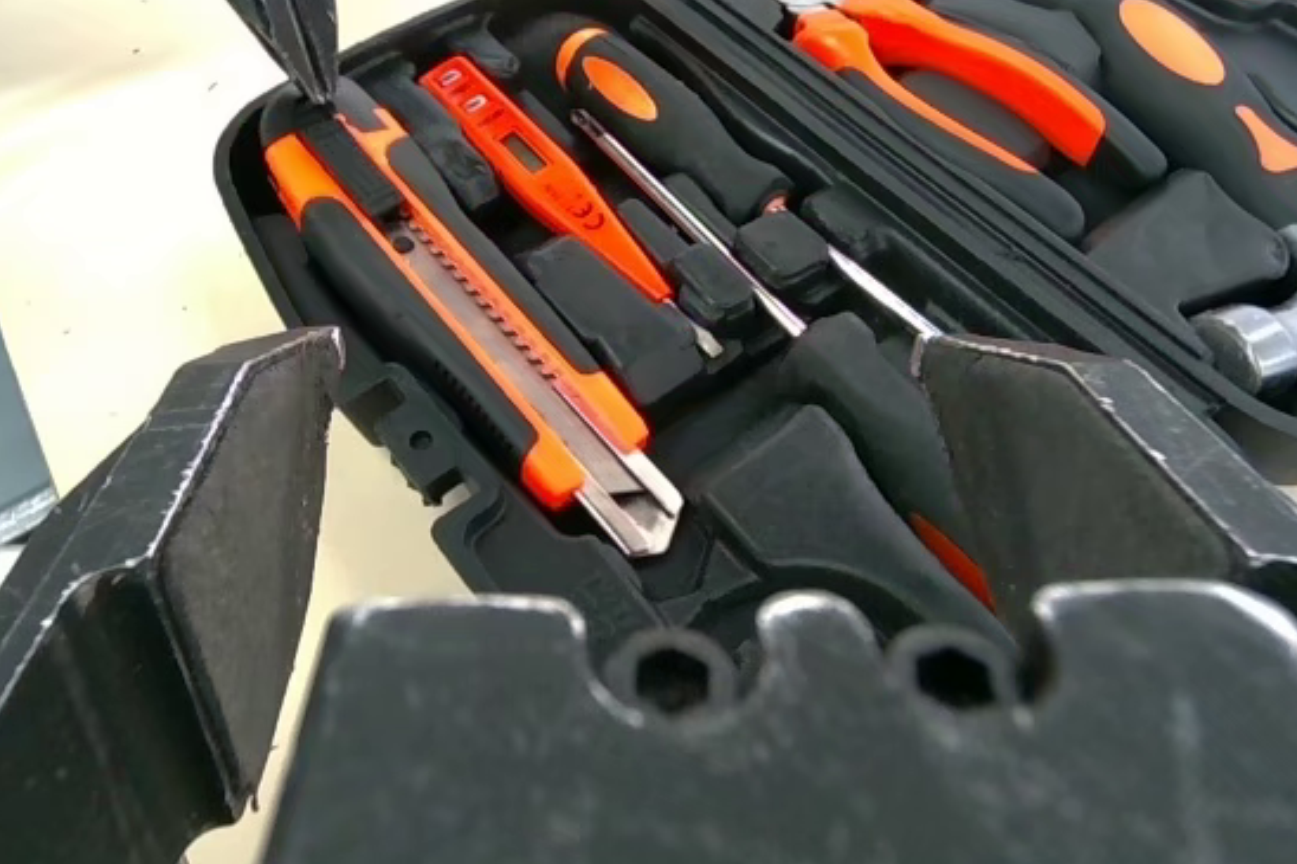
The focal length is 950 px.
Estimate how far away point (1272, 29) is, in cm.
27.4
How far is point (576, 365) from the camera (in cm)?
21.0
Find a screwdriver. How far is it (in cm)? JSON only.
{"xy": [545, 181], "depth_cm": 24.7}
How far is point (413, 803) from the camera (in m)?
0.042
